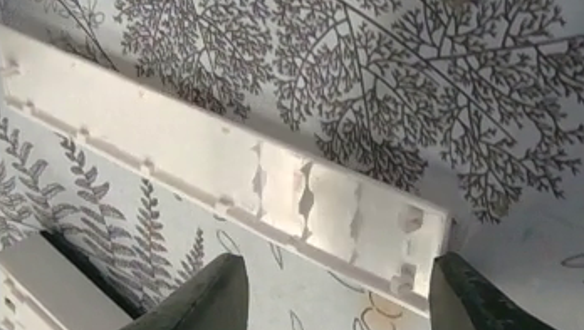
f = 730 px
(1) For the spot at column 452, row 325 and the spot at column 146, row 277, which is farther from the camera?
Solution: spot at column 146, row 277
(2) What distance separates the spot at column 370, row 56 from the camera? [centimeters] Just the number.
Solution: 14.3
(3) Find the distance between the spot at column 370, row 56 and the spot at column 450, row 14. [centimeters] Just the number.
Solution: 2.0
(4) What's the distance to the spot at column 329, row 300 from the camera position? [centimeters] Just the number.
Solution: 17.7
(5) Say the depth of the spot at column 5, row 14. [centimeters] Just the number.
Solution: 21.7
